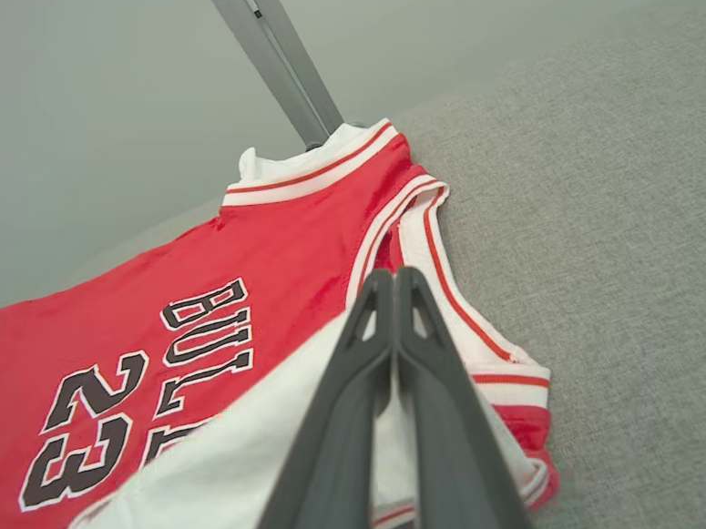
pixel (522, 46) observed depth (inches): 24
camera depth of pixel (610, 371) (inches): 7
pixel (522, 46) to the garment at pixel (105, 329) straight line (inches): 25
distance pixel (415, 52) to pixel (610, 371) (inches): 22
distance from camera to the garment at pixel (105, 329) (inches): 14
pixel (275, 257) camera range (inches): 12
